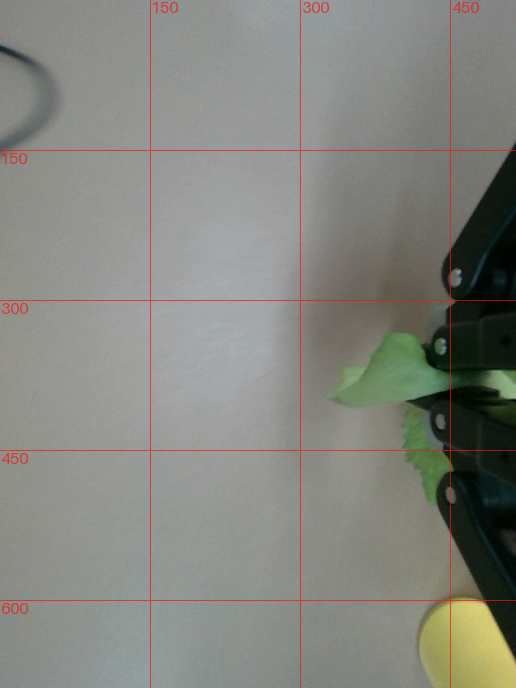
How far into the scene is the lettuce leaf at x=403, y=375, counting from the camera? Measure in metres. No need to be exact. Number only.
0.13
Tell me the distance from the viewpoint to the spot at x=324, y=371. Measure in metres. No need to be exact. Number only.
0.27
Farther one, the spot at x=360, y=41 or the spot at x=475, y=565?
spot at x=360, y=41
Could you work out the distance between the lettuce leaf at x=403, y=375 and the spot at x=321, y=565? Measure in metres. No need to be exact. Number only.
0.21
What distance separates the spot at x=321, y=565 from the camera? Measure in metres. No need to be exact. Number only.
0.28
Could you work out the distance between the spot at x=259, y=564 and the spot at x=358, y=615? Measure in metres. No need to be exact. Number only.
0.08
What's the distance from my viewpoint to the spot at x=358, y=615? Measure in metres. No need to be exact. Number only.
0.29
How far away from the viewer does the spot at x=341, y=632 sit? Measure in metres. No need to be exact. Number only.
0.29
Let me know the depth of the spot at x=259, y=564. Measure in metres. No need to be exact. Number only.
0.28
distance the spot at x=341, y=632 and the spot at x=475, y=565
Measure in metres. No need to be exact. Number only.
0.24
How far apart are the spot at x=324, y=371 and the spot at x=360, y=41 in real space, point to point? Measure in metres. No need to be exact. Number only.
0.21
